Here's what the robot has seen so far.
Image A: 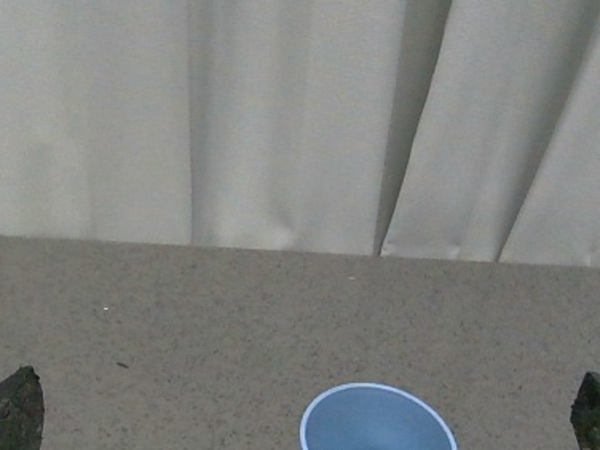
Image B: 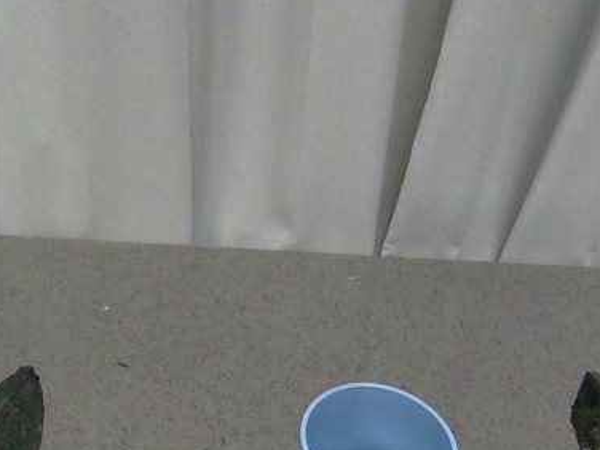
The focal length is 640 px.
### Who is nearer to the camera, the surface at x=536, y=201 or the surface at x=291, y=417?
surface at x=291, y=417

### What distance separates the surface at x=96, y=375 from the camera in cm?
47.6

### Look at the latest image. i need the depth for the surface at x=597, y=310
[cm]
63.3

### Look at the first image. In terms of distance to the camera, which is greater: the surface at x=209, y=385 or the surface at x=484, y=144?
surface at x=484, y=144

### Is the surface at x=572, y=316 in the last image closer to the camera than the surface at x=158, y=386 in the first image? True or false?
false

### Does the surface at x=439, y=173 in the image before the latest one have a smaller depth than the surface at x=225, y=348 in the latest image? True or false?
false

